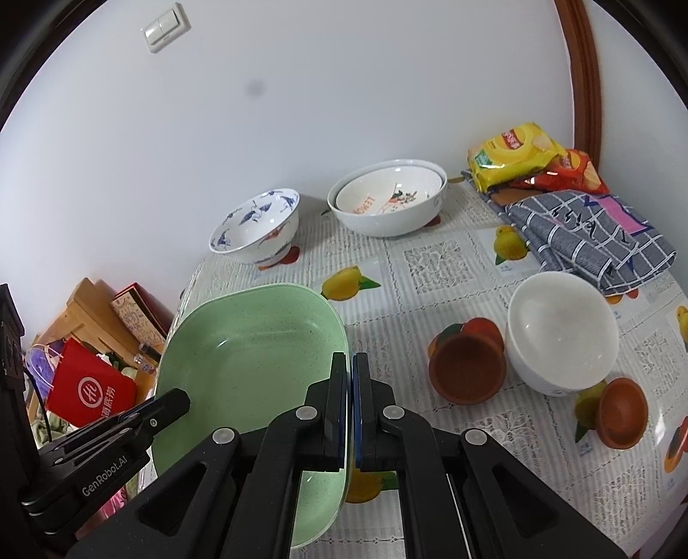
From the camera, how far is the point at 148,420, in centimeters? 10.9 cm, roughly.
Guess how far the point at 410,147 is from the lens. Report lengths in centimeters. Depth: 44.3 cm.
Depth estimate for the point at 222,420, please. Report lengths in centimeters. The point at 222,420 sits about 15.9 cm away.
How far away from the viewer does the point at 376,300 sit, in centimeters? Close to 32.7 cm.
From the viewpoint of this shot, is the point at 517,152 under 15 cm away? Nope
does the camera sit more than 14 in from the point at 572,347 Nope
